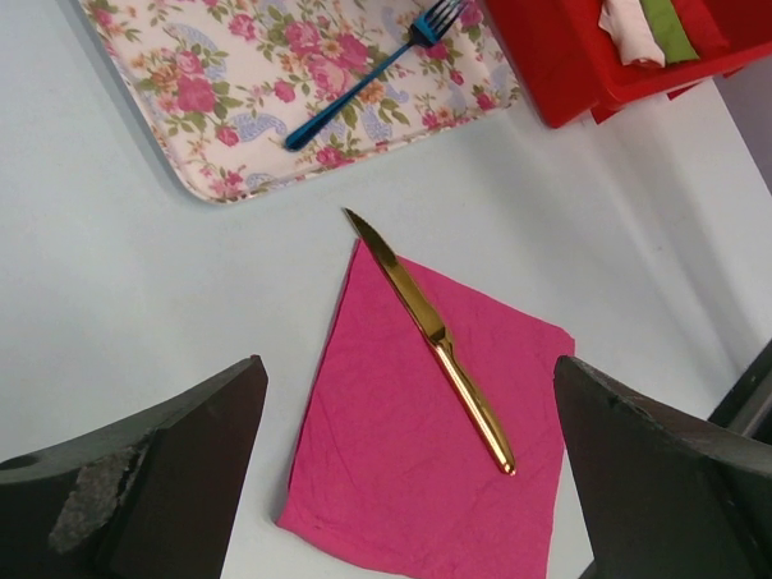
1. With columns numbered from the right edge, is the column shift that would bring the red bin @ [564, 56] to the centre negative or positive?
positive
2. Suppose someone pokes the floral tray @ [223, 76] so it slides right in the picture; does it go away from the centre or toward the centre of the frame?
toward the centre
